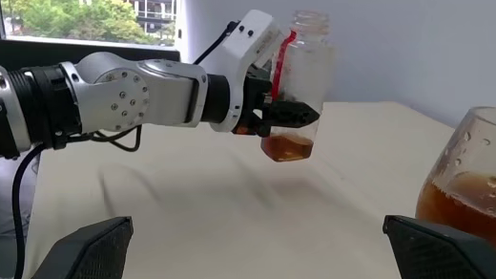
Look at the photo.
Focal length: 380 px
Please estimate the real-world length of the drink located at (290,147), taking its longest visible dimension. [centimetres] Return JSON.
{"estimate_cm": 5.6}
